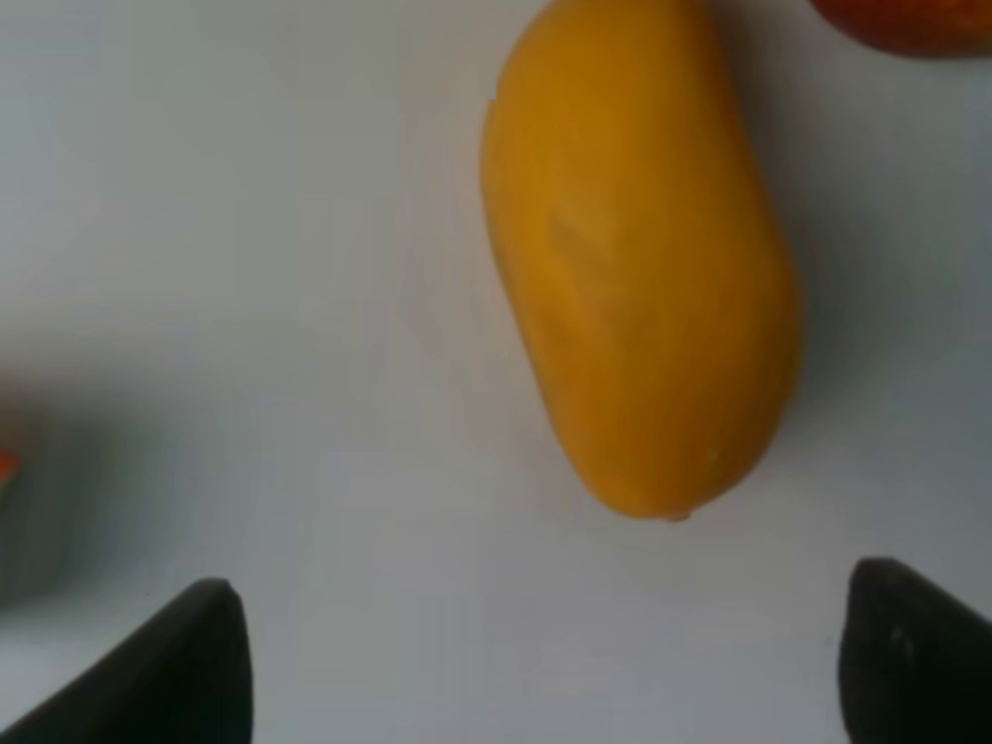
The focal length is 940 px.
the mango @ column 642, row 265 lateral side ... Right.
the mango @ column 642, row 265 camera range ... 17 centimeters.
